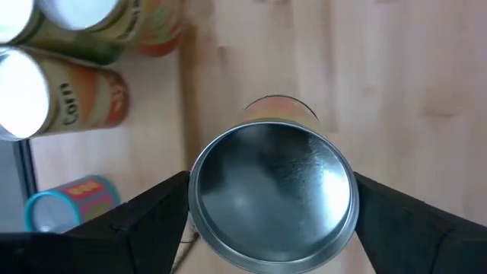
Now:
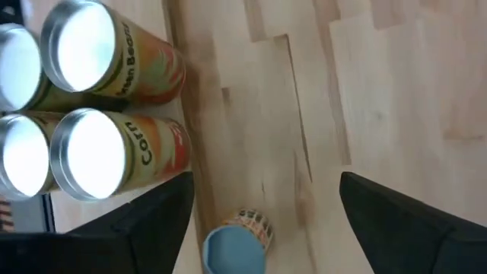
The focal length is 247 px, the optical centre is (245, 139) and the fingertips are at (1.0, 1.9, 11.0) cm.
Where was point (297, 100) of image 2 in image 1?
[293, 65]
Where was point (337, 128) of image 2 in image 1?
[328, 96]
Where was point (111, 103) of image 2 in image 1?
[106, 48]
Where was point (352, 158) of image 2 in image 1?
[339, 126]
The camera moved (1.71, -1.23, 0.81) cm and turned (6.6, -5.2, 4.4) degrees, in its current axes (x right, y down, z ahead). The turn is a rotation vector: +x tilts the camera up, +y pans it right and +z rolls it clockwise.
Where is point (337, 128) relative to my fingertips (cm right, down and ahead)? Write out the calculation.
In image 1: (328, 96)
Lens distortion: small
Without the rotation = (328, 96) rotated by (-6.6, 5.2, -4.4) degrees = (350, 117)
Disparity in x = 350 - 337 = 13 px
Pixels from centre = 350 - 245 = 105 px
Depth = (focal length * move right - pixels from centre * move ahead) / disparity = (247 * 1.71 - 105 * 0.81) / 13 = (422.37 - 85.05) / 13 = 337.32 / 13 = 25.9 cm
Right of the camera = (x - centre x) * depth / focal length = (337 - 245) * 25.9 / 247 = 9.6 cm
Down from the camera = (y - centre y) * depth / focal length = (128 - 139) * 25.9 / 247 = -1.2 cm
Offset = (right, down, depth) - fingertips = (9.6, -1.2, 25.9) - (1.0, 1.9, 11.0) = (8.6, -3.1, 14.9) cm
Would closing now pinch that exact spot? no
